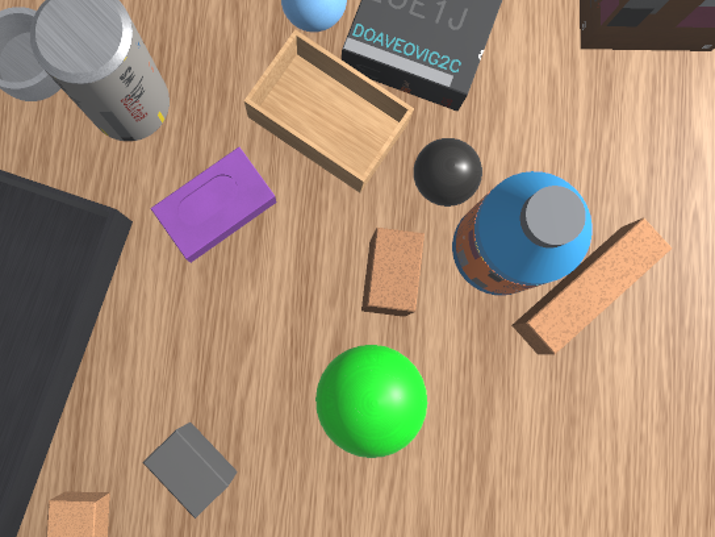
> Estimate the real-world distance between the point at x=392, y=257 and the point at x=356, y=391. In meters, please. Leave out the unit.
0.08
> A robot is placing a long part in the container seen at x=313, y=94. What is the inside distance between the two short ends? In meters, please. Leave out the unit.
0.08
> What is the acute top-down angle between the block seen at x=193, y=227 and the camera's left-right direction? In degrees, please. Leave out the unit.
36
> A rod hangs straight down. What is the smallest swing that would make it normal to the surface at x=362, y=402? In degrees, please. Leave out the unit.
12
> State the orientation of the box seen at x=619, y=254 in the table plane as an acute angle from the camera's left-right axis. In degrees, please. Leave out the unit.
41
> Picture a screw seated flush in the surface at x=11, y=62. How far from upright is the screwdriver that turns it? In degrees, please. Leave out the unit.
0
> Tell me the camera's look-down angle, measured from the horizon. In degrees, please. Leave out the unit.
84
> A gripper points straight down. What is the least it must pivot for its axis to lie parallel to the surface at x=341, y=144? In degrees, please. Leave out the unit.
90
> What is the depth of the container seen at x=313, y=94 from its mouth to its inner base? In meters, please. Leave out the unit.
0.04
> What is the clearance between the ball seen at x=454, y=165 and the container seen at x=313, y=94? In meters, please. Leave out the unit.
0.02
